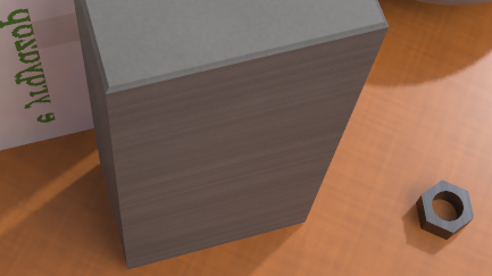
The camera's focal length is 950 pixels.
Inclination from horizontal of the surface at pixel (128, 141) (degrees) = 90 degrees
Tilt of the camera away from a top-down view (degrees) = 24 degrees
